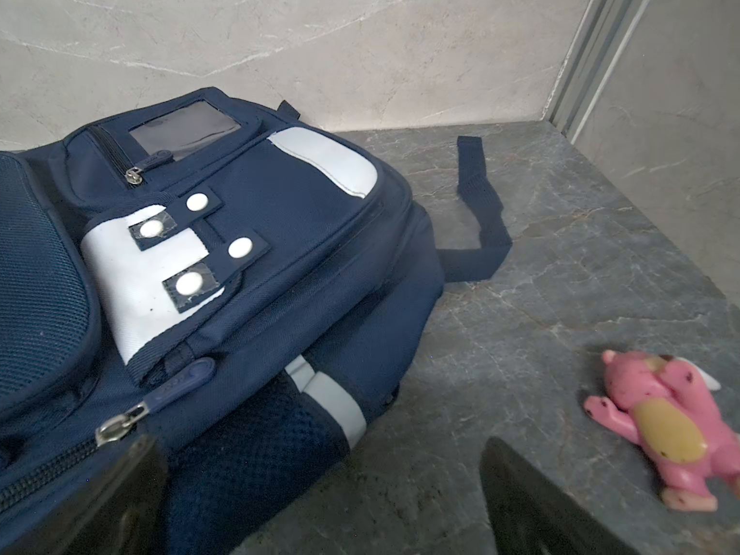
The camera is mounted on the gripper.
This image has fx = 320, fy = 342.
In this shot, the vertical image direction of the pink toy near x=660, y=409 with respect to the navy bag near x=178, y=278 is down.
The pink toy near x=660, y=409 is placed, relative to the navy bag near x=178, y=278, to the right in this shot.
